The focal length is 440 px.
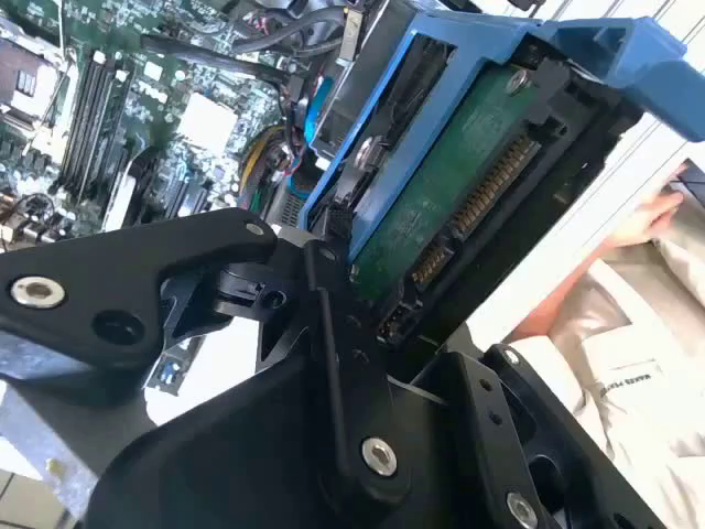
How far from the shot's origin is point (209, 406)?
0.217 feet

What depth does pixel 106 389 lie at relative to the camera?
0.061 meters

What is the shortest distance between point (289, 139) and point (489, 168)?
0.914 ft

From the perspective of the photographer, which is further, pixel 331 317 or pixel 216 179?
pixel 216 179

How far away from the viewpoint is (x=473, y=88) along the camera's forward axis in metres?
0.106

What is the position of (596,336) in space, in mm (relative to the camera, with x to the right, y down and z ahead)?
(369, 110, 651)

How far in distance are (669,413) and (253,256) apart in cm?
67.2

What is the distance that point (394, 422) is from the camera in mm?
71

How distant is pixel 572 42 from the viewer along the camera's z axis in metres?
0.084

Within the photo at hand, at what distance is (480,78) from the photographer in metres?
0.105

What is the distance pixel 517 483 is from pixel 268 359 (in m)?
0.059

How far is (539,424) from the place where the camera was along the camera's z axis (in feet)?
0.328

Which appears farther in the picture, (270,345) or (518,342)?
(518,342)

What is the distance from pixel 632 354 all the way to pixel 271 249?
670 mm

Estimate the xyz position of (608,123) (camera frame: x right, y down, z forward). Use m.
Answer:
(0.047, -0.025, 0.079)

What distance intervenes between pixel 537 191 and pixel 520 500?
0.056 meters

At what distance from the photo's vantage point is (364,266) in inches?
4.87

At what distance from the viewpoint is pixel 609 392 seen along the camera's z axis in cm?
60.6

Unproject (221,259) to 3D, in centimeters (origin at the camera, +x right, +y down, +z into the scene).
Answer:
(-2.8, -0.1, 9.4)

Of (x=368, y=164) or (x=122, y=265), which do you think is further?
(x=368, y=164)

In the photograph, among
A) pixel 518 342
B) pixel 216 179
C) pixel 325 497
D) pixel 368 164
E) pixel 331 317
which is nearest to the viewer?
pixel 325 497

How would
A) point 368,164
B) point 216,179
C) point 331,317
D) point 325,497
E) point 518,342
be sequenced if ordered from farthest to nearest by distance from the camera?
1. point 518,342
2. point 216,179
3. point 368,164
4. point 331,317
5. point 325,497
